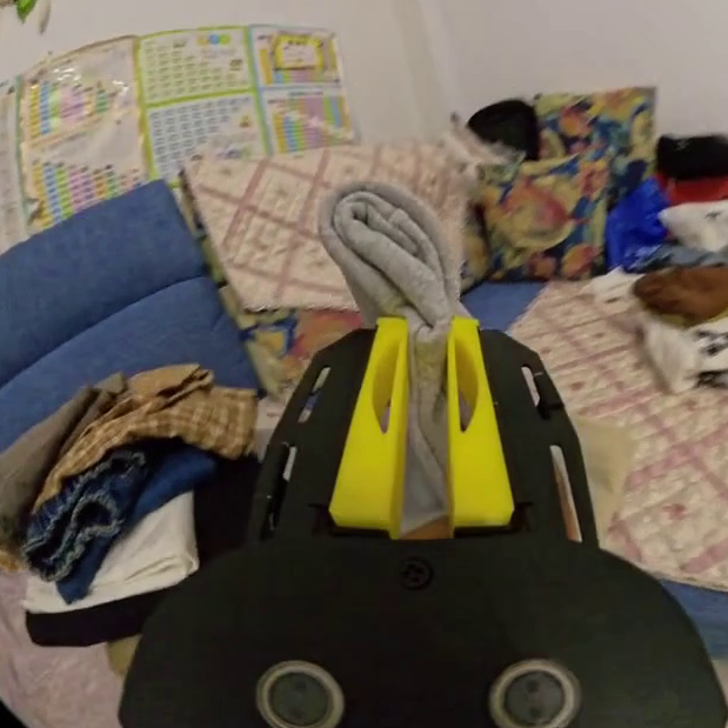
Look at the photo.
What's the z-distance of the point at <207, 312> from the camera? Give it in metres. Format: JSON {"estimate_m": 1.285}
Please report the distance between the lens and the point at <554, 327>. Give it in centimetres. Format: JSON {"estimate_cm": 117.9}
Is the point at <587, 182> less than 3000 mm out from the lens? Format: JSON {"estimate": true}
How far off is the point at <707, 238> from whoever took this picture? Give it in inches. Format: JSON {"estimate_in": 30.6}
